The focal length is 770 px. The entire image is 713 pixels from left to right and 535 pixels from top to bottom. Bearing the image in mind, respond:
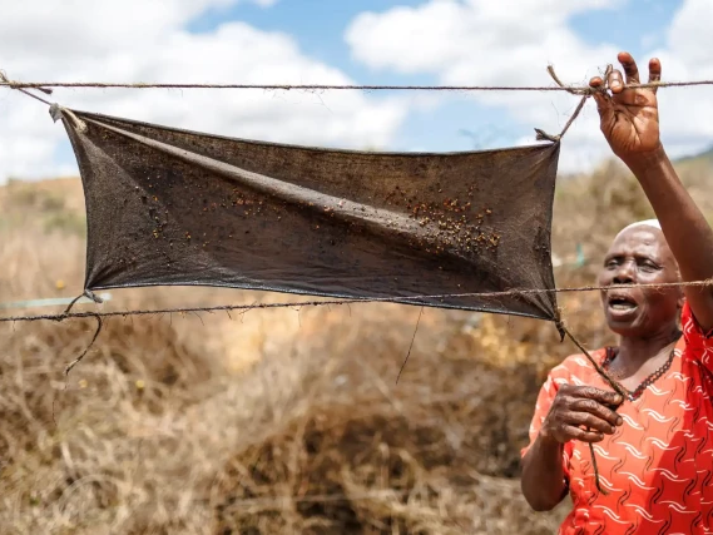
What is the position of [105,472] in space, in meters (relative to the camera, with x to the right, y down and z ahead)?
(-1.87, 1.53, 5.80)

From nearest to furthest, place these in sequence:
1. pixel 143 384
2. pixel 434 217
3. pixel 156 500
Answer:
pixel 434 217
pixel 156 500
pixel 143 384

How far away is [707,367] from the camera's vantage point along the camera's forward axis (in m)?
2.09

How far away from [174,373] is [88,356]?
3.39ft

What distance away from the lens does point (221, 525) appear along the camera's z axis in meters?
5.73

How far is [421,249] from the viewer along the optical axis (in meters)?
2.27

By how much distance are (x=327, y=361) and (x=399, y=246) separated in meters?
4.76

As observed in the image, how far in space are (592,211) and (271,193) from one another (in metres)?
6.37

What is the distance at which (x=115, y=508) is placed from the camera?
5.42 meters

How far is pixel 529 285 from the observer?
2261 mm

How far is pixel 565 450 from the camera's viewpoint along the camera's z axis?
233 centimetres

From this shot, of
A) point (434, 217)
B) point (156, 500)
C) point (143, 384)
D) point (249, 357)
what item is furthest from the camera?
point (249, 357)

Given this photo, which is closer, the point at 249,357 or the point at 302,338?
the point at 302,338

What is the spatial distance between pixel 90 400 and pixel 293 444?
1739mm

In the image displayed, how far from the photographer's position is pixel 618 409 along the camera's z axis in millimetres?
2243

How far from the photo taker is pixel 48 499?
5542 mm

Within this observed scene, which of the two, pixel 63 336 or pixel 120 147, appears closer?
pixel 120 147

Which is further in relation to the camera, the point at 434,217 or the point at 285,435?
the point at 285,435

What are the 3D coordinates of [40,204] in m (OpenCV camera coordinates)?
(-9.39, -1.86, 23.18)

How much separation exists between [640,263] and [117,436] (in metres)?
4.87

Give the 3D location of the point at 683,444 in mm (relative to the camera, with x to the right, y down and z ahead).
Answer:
(894, 483, 2092)

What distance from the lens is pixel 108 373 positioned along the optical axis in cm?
676

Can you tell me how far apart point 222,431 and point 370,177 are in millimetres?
4403
